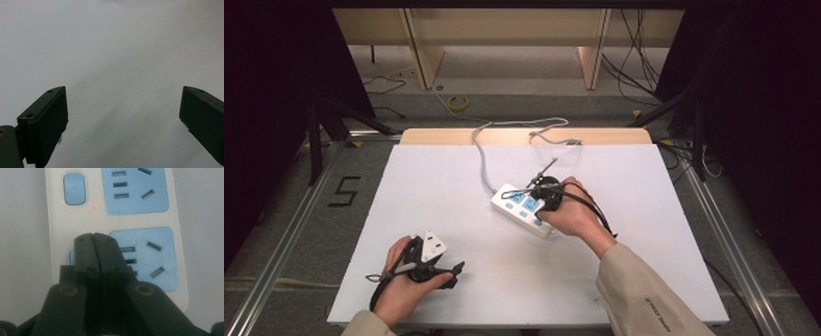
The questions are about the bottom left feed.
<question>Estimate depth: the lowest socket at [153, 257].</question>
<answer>around 13.0 cm</answer>
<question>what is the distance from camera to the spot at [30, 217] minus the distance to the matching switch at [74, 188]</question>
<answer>around 2.2 cm</answer>
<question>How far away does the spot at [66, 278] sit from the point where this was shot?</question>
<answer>around 8.5 cm</answer>
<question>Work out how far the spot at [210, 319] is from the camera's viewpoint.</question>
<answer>around 16.3 cm</answer>
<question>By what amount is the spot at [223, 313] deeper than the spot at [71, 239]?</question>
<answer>around 3.9 cm</answer>
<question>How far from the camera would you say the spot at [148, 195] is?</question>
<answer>around 13.1 cm</answer>
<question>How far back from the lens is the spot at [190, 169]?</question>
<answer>around 16.7 cm</answer>
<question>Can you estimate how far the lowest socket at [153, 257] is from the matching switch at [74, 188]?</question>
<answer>around 5.7 cm</answer>
